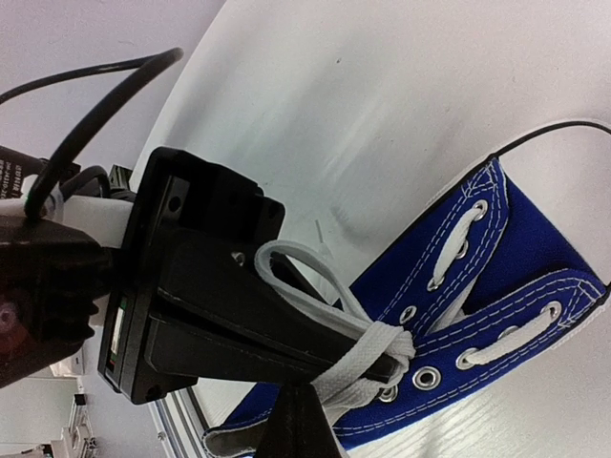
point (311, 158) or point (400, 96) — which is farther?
point (311, 158)

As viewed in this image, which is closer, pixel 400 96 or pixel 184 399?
pixel 400 96

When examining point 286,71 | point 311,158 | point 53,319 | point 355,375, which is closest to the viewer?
point 53,319

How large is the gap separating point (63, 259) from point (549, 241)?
5.78 inches

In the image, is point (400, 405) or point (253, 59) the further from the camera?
point (253, 59)

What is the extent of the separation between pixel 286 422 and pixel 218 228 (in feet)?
0.28

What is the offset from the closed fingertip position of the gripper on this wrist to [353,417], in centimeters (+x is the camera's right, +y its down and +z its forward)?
(1.9, 2.2, 1.9)

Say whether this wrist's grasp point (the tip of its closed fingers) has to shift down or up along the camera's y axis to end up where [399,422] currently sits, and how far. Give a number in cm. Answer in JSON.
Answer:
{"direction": "down", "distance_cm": 2.2}

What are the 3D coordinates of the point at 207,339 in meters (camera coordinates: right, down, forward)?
(-0.028, 0.034, 0.096)

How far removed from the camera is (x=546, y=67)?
0.13 m

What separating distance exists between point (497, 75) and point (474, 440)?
0.20 m

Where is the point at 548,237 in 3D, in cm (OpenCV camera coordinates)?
(8.9, 0.2, 9.4)

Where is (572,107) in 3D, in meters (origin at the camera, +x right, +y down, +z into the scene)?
(0.141, -0.063, 0.120)

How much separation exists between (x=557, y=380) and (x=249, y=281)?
14.6 cm

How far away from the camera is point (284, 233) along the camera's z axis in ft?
0.82

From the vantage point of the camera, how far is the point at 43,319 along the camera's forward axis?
0.06m

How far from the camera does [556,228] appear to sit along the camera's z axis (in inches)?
3.63

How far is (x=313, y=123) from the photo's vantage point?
0.811ft

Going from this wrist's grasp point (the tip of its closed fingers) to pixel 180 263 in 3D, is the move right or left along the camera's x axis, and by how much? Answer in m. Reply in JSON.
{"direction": "left", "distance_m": 0.039}

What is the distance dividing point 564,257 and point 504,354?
4.0 centimetres

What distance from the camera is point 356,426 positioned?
0.11 m

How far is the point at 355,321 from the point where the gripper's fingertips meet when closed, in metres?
0.03

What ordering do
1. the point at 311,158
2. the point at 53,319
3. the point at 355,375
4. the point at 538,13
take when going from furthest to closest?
1. the point at 311,158
2. the point at 538,13
3. the point at 355,375
4. the point at 53,319

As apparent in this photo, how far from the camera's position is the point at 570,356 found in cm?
10.7

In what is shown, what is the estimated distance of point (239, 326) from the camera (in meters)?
0.10

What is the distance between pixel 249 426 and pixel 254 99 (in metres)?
0.28

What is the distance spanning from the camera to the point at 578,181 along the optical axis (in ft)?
0.29
